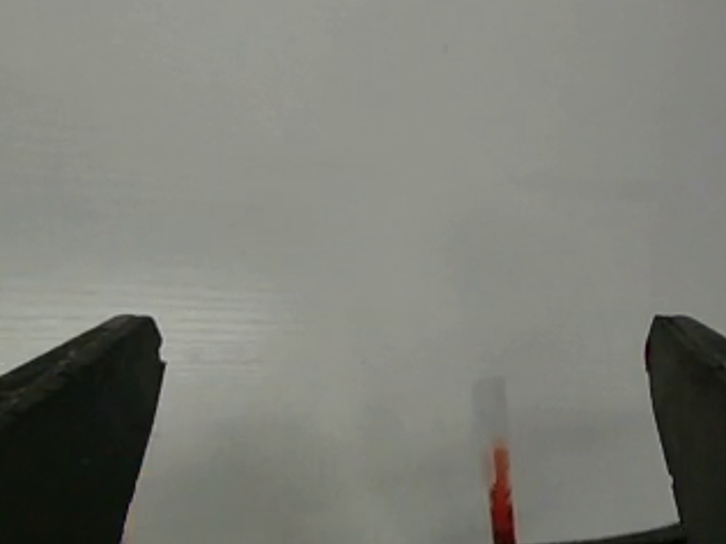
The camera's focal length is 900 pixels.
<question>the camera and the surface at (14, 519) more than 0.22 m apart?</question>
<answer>nope</answer>
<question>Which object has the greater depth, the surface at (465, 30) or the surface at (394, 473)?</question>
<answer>surface at (465, 30)</answer>
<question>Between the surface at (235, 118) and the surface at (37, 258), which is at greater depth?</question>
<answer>surface at (235, 118)</answer>
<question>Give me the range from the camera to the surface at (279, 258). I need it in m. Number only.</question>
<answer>0.424</answer>
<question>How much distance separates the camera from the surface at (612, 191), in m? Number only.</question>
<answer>0.600</answer>
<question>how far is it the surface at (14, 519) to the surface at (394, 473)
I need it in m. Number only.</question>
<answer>0.357</answer>
